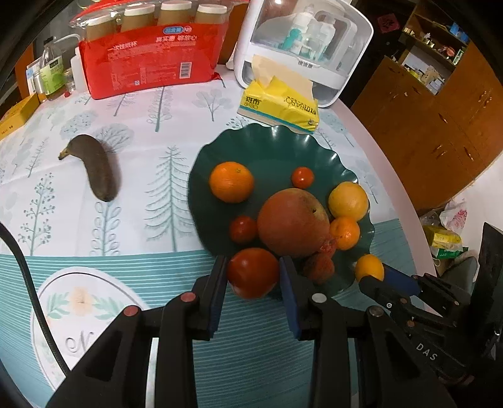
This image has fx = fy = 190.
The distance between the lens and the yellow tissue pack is 26.9 centimetres.
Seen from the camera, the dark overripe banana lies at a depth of 16.4 centimetres.
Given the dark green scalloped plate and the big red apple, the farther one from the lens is the dark green scalloped plate.
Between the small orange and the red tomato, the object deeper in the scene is the small orange.
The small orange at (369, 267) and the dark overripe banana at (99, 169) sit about 29.7 centimetres from each other.
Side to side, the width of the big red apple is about 6.5 centimetres.
